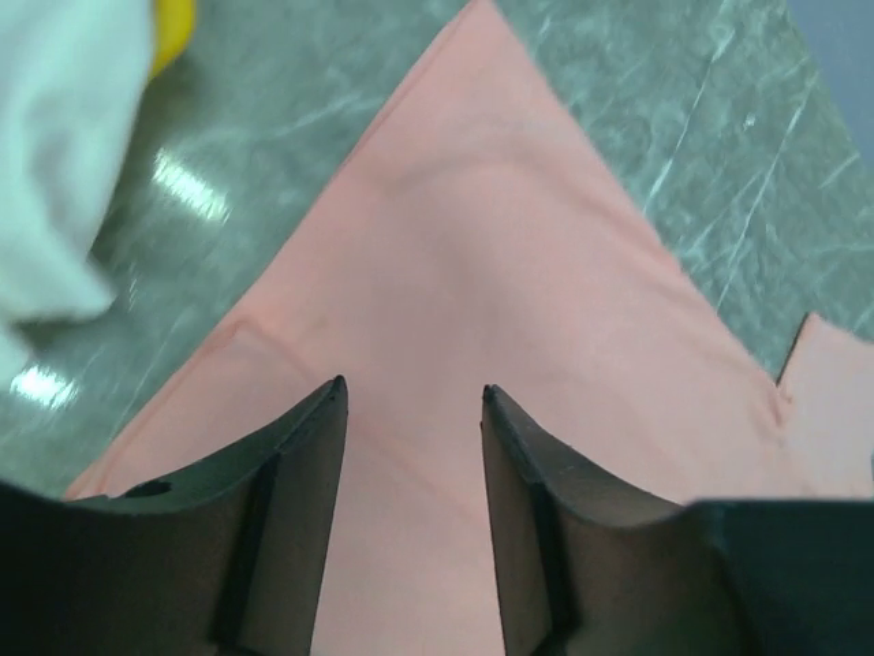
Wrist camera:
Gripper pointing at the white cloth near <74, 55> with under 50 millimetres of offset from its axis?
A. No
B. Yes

A. No

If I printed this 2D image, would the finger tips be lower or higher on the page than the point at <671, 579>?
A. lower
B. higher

B. higher

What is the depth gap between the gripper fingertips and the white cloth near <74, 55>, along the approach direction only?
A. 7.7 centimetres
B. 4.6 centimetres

A. 7.7 centimetres

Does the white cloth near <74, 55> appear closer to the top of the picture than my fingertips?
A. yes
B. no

A. yes

